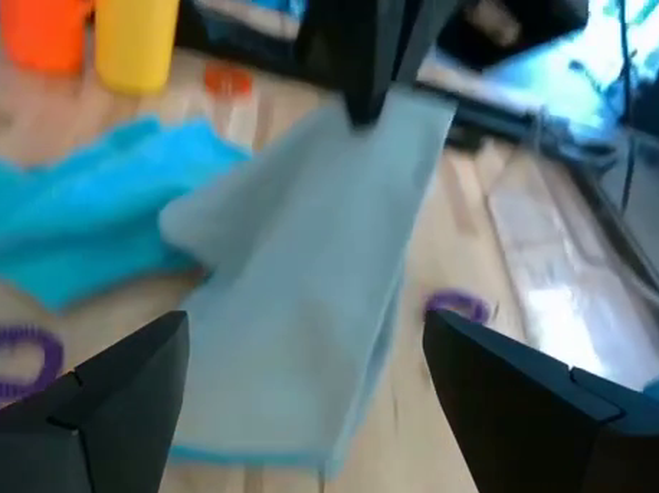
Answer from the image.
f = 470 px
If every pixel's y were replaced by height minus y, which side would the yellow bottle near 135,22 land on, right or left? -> left
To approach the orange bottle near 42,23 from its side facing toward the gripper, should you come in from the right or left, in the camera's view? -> right
